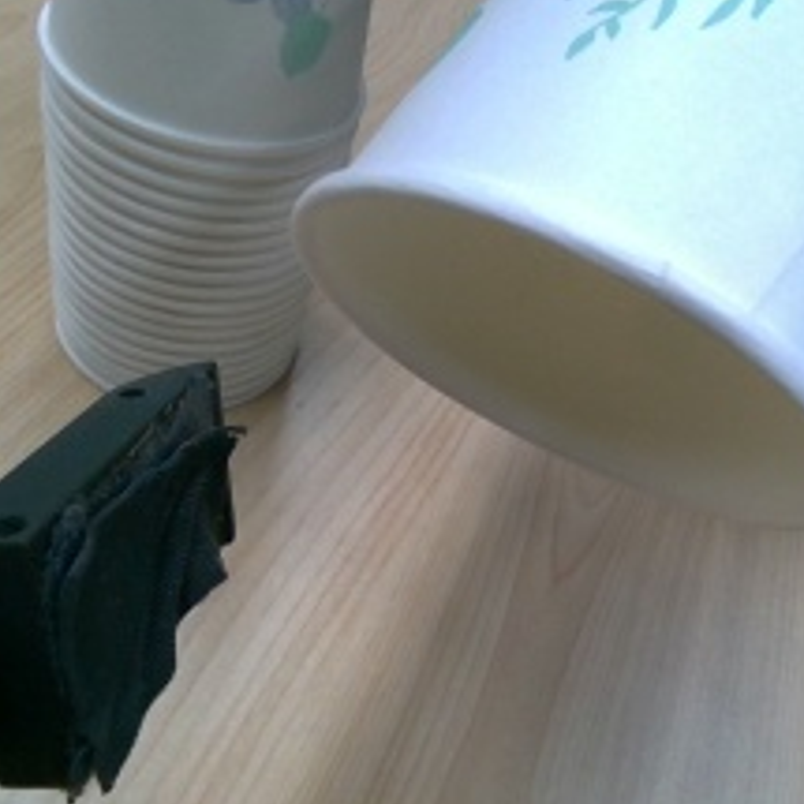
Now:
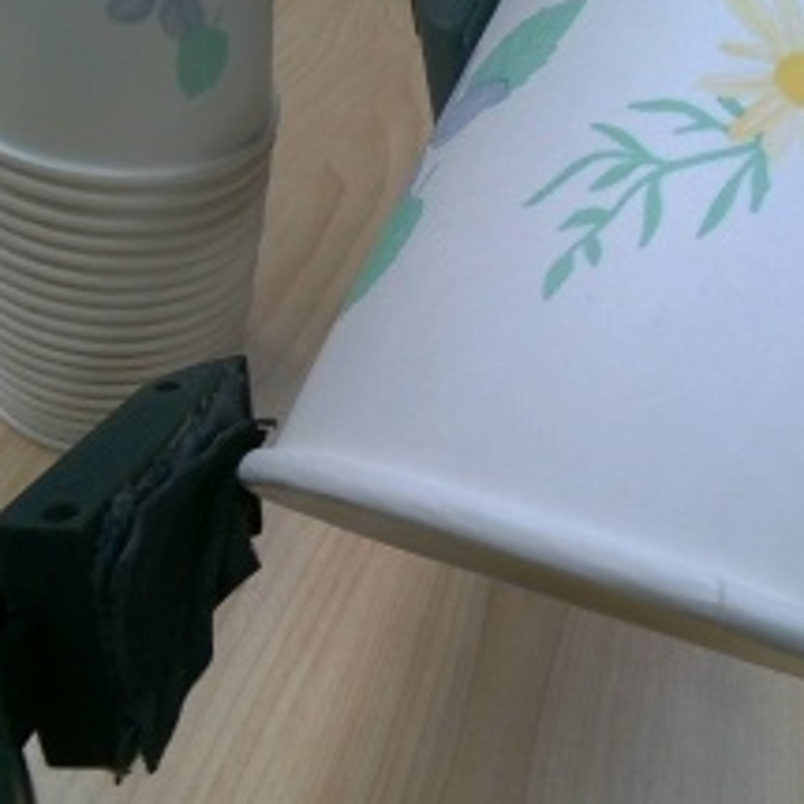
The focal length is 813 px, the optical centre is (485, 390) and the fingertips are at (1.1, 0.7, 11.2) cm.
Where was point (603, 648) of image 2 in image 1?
[621, 645]
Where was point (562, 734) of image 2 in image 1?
[574, 722]
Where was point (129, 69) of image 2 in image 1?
[236, 44]
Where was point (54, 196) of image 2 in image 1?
[150, 156]
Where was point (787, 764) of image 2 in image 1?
[790, 778]
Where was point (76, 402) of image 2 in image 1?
[142, 353]
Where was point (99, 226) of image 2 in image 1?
[186, 188]
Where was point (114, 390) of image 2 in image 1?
[178, 348]
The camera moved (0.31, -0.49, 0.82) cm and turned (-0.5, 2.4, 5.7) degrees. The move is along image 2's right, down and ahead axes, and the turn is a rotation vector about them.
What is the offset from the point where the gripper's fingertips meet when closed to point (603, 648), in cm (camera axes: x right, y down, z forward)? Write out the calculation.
Match in image 1: (621, 645)
Lens distortion: small
Corrected for the turn = (621, 645) rotated by (0.5, -2.4, -5.7) degrees = (610, 623)
Parallax in y = 623 − 648 = -25 px
Pixels from centre = 623 − 390 = 233 px
Depth = (focal length × move down − pixels from centre × move ahead) ÷ parallax = (813 × (-0.49) − 233 × 0.82) ÷ (-25) = (-398.37 − 191.06) ÷ (-25) = -589.43 ÷ (-25) = 23.6 cm
Right of the camera = (x − centre x) × depth ÷ focal length = (603 − 485) × 23.6 ÷ 813 = 3.4 cm
Down from the camera = (y − centre y) × depth ÷ focal length = (648 − 390) × 23.6 ÷ 813 = 7.5 cm
From the fingertips = (right, down, depth) − fingertips = (3.4, 7.5, 23.6) − (1.1, 0.7, 11.2) = (2.3, 6.8, 12.4) cm
Between the fingers? no
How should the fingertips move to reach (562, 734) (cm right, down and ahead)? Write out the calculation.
Match in image 1: (574, 722)
Lens distortion: small
Corrected for the turn = (574, 722) rotated by (0.5, -2.4, -5.7) degrees = (571, 704)
Parallax in y = 704 − 734 = -30 px
Pixels from centre = 704 − 390 = 314 px
Depth = (focal length × move down − pixels from centre × move ahead) ÷ parallax = (813 × (-0.49) − 314 × 0.82) ÷ (-30) = (-398.37 − 257.48) ÷ (-30) = -655.85 ÷ (-30) = 21.9 cm
Right of the camera = (x − centre x) × depth ÷ focal length = (562 − 485) × 21.9 ÷ 813 = 2.1 cm
Down from the camera = (y − centre y) × depth ÷ focal length = (734 − 390) × 21.9 ÷ 813 = 9.3 cm
From the fingertips = (right, down, depth) − fingertips = (2.1, 9.3, 21.9) − (1.1, 0.7, 11.2) = (1.0, 8.6, 10.7) cm
Between the fingers? no
